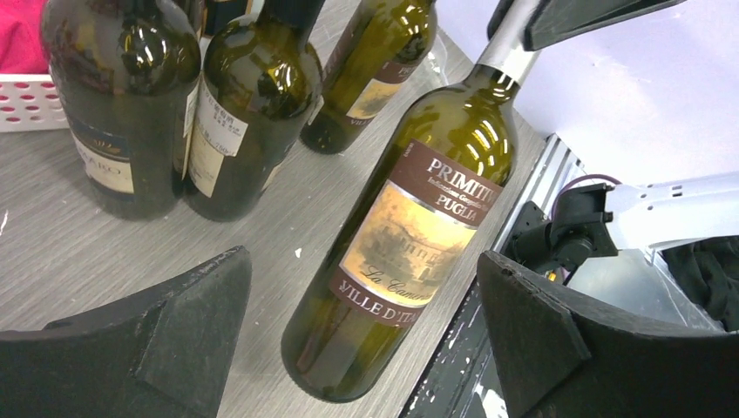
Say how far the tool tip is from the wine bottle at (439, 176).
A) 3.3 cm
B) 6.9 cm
B)
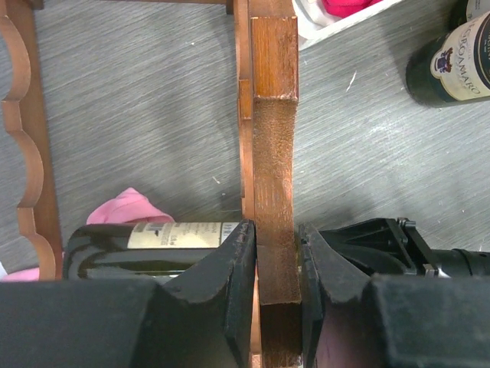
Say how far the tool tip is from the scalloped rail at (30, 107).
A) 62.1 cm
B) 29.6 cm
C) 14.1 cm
B)
